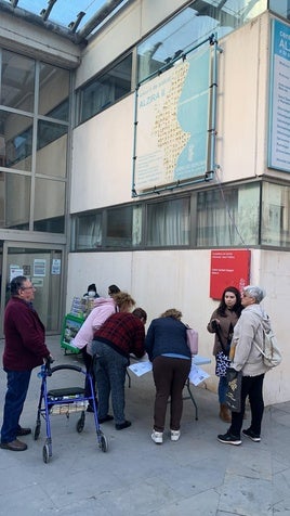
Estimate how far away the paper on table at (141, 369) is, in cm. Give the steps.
Edges: (131, 371), (151, 364)
Actual size ≈ 22.4 cm
Apparent size = √((151 - 131)² + (371 - 364)²) = 21 px
Focal length ≈ 440 px
Depth = focal length · actual size / apparent size = 440 · 22.4 / 21 = 469.3 cm
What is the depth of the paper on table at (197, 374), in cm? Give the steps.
Edges: (191, 363), (208, 378)
Actual size ≈ 22.9 cm
Apparent size = √((208 - 191)² + (378 - 363)²) = 23 px
Depth = focal length · actual size / apparent size = 440 · 22.9 / 23 = 438.1 cm
